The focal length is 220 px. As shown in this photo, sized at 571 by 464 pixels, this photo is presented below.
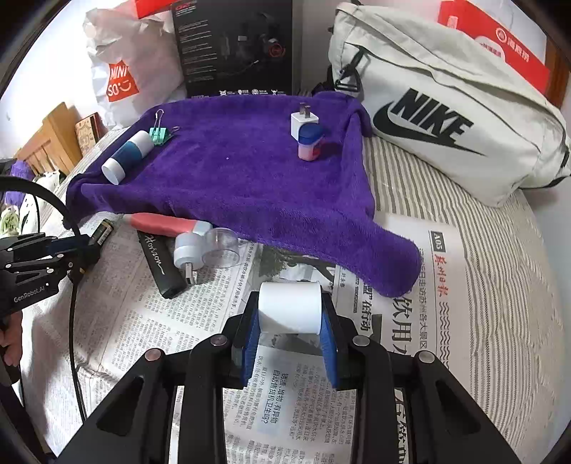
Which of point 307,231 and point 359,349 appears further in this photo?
point 307,231

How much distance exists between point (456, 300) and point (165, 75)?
0.520 meters

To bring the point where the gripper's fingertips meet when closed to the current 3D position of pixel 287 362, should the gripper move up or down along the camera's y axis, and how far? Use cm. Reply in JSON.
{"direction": "down", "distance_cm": 3.6}

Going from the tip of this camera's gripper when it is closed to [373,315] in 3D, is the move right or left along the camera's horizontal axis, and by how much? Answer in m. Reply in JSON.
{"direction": "right", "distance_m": 0.055}

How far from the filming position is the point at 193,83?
0.300 metres

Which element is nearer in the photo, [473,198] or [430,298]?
[430,298]

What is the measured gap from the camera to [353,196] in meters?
0.142

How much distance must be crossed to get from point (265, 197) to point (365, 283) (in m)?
0.108

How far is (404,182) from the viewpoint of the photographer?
8.21 inches

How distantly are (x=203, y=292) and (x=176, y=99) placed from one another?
0.403 meters

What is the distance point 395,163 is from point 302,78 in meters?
0.284

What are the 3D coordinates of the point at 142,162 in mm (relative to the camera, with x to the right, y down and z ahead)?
(-197, -107, 230)

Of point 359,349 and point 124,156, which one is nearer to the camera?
point 359,349

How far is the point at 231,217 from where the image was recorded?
0.487 feet

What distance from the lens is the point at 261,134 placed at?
24.6 centimetres

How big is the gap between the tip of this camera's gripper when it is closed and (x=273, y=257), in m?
0.042

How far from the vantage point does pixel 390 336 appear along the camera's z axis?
12.4 cm

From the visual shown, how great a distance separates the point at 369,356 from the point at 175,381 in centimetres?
7.1

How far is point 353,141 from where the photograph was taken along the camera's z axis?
0.622 feet

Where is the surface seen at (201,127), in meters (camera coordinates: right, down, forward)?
(-0.128, -0.167, 0.267)

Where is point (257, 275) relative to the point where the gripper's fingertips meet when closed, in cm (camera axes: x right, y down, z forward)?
(-2.4, -1.4, 2.3)

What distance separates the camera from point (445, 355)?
111mm

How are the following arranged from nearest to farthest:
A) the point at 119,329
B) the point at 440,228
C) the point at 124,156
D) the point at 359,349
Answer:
the point at 359,349 → the point at 119,329 → the point at 440,228 → the point at 124,156

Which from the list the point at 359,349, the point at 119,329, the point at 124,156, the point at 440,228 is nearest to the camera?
the point at 359,349

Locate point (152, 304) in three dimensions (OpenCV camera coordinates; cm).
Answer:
(-10.3, 4.6, 13.7)

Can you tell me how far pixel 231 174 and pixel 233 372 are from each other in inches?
7.26

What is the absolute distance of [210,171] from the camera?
0.208 metres
